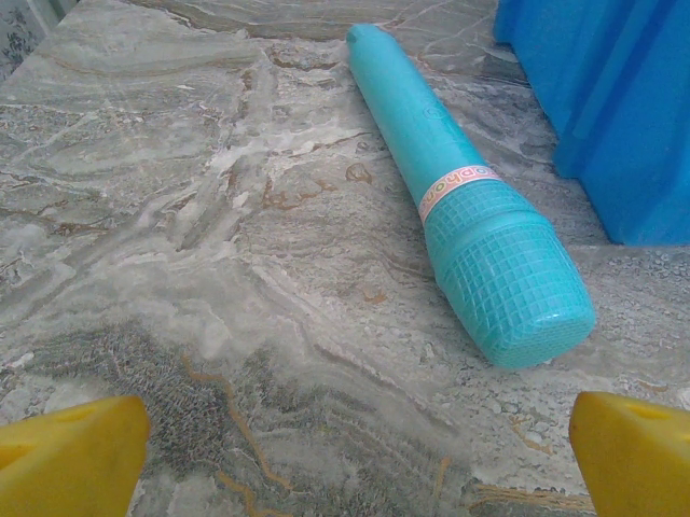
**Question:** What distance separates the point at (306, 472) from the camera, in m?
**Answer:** roughly 0.137 m

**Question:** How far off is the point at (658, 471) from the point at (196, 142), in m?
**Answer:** roughly 0.239 m

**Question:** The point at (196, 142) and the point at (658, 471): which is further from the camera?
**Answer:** the point at (196, 142)

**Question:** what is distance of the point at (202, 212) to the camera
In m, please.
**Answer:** roughly 0.205 m

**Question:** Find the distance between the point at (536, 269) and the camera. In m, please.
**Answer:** roughly 0.129 m

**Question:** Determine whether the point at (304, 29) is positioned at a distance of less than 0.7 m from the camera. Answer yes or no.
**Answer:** yes

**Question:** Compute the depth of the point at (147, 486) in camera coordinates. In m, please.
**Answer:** roughly 0.135 m

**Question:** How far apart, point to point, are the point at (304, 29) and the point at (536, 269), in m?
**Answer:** roughly 0.271 m

